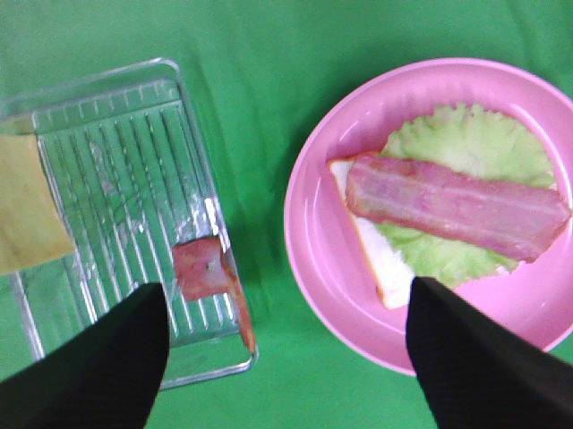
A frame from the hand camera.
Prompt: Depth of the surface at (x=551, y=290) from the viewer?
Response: The camera is 30.1 centimeters from the surface at (x=551, y=290).

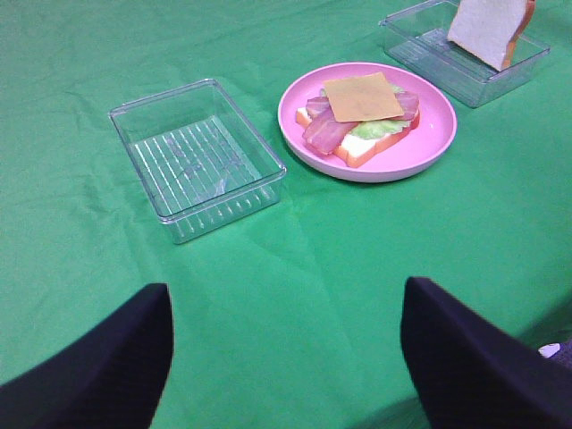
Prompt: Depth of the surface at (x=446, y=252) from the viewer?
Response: The camera is 43.2 centimeters from the surface at (x=446, y=252).

